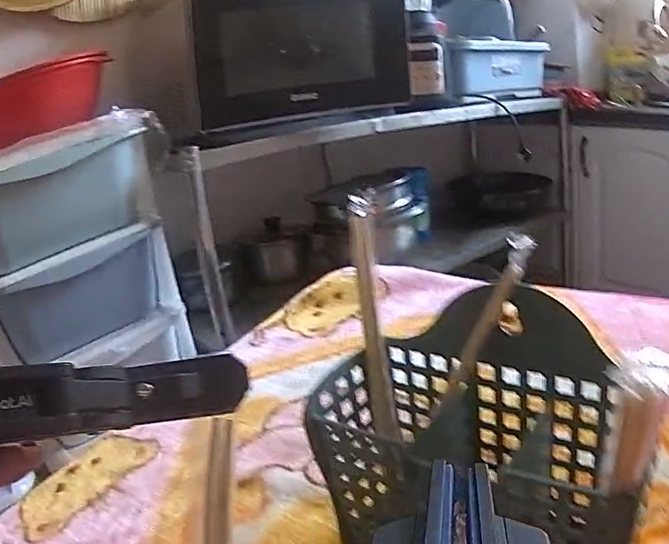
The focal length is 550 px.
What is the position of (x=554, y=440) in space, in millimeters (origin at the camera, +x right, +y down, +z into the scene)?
(116, 90, 267)

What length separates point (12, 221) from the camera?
726 mm

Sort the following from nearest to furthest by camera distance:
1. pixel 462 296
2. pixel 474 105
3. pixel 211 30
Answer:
1. pixel 462 296
2. pixel 211 30
3. pixel 474 105

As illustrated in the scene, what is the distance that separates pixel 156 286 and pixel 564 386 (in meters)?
0.797

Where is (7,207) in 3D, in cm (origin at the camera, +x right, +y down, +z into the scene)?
(-49.5, -11.0, 71.4)

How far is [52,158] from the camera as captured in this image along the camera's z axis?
0.724 m

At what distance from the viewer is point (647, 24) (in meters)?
1.422

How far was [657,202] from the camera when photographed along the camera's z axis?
53.97 inches

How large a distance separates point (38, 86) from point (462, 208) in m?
1.189

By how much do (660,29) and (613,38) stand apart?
0.426 meters

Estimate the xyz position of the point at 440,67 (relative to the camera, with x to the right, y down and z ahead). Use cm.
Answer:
(22.2, -47.3, 118.5)

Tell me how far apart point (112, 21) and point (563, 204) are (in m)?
1.360

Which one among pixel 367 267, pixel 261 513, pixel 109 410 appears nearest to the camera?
pixel 109 410

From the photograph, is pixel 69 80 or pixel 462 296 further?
pixel 69 80

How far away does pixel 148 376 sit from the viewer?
6.73 inches

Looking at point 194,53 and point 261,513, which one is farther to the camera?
point 194,53

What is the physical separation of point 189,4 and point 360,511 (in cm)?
83.2

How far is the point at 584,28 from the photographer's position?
1700 mm

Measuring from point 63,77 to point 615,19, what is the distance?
1.891 metres

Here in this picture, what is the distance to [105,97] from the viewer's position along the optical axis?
42.71 inches

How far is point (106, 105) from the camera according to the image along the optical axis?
109.0 centimetres

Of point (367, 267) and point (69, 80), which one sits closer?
point (367, 267)

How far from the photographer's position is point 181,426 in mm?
504
